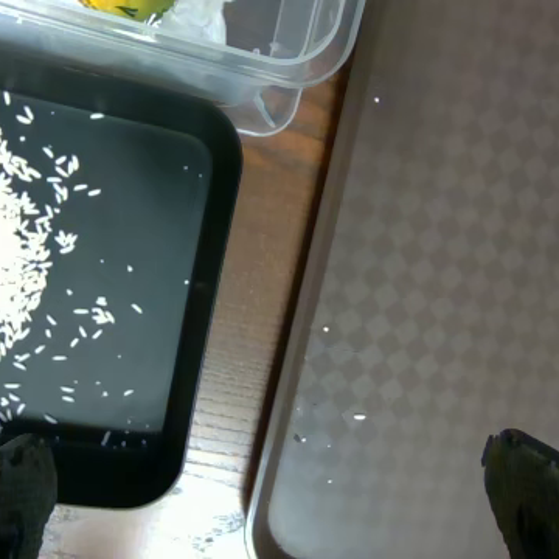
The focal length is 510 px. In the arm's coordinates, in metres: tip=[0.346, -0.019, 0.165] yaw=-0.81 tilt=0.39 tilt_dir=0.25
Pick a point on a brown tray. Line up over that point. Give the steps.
Brown tray: at (511, 278)
Spot straight below the gripper: (199, 308)
Gap right in the image: about 0.181 m
Gap up in the image: about 0.013 m
Image right, in the arm's axes = (cos(yaw), sin(yaw)) = (cos(-0.81), sin(-0.81)) = (0.689, -0.724)
Image up, in the arm's axes = (-sin(yaw), cos(yaw)) = (0.724, 0.689)
Move = gap right * image right + gap up * image up = 0.181 * (0.689, -0.724) + 0.013 * (0.724, 0.689) = (0.134, -0.122) m
Goal = tip + move = (0.346, -0.019) + (0.134, -0.122) = (0.480, -0.141) m
Length of the move = sqrt(0.134^2 + (-0.122)^2) = 0.181 m
Lined up before the move (within 0.02 m)? 0.181 >= 0.02, so no
